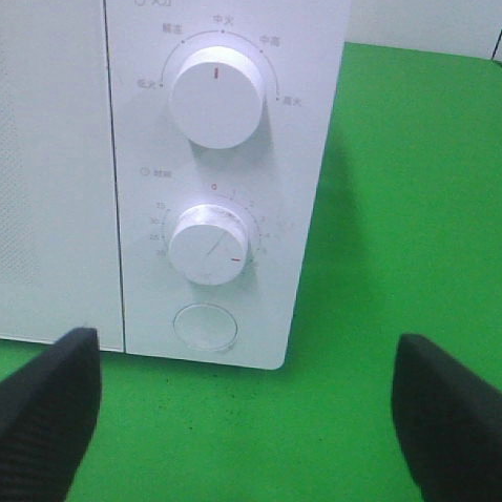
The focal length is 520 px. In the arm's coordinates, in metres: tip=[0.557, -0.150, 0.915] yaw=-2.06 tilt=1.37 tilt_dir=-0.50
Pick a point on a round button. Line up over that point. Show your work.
Round button: at (206, 327)
Spot straight below the gripper: below the picture
Error right in the picture ≈ -0.010 m
Error up in the picture ≈ 0.132 m
Picture right, in the arm's axes = (cos(yaw), sin(yaw)) = (cos(-2.06), sin(-2.06)) = (-0.470, -0.883)
Picture up, in the arm's axes = (-sin(yaw), cos(yaw)) = (0.883, -0.470)
Move = error right × picture right + error up × picture up = -0.010 × (-0.470, -0.883) + 0.132 × (0.883, -0.470) = (0.121, -0.053) m
New position = tip + move = (0.557, -0.150) + (0.121, -0.053) = (0.678, -0.203) m
Length of the move = √(0.121² + (-0.053)²) = 0.132 m
Already lined up (within 0.02 m)? 0.132 ≥ 0.02, so no
